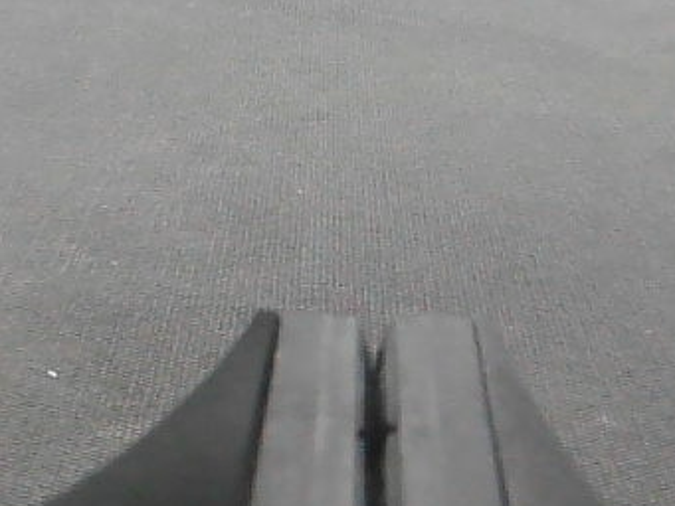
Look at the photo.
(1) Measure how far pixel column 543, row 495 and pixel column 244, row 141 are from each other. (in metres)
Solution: 0.374
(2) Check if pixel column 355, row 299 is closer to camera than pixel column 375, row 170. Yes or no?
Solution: yes
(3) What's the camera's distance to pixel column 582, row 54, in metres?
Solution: 0.559
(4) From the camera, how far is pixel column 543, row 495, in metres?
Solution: 0.086
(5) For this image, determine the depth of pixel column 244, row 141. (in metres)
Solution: 0.448
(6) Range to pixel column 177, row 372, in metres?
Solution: 0.307
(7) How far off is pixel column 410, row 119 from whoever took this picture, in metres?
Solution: 0.477
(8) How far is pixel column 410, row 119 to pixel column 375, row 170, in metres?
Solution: 0.057
